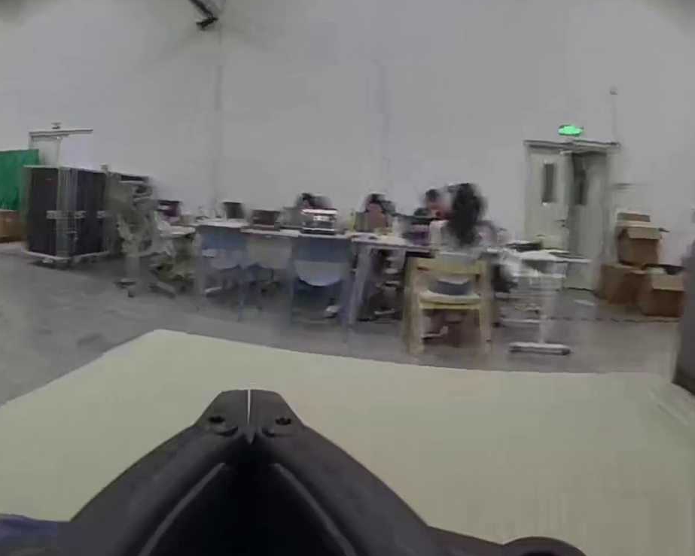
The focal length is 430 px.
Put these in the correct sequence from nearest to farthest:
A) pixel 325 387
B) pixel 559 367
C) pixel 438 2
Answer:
1. pixel 325 387
2. pixel 559 367
3. pixel 438 2

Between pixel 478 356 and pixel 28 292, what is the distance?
13.351ft

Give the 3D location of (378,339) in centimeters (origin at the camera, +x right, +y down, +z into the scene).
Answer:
(25.6, 49.6, 345.2)

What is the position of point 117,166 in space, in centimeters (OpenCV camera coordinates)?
(-378.3, -180.8, 619.7)

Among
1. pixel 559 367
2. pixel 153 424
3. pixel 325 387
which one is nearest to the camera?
pixel 153 424

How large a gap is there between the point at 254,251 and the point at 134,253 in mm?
1152

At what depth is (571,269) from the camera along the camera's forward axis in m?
6.260

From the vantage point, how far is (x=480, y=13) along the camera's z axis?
5513 millimetres

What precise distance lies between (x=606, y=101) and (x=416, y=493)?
6.911 metres

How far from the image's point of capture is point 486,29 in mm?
5554

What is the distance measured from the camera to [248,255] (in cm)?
354.1

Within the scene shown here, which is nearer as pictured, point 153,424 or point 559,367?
point 153,424

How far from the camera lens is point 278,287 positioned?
5.018 metres

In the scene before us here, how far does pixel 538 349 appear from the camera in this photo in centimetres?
323.8

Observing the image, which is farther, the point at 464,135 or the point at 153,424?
the point at 464,135

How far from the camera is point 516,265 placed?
4819 millimetres

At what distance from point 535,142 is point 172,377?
6080mm

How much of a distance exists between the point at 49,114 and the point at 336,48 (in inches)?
211.62

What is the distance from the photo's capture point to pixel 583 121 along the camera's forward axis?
5.683 metres

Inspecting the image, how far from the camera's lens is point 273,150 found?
600.5 cm

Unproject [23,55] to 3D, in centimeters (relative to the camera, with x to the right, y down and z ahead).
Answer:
(-625.4, -431.3, 588.4)

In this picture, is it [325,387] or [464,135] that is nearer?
[325,387]

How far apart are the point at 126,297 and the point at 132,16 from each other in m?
5.361
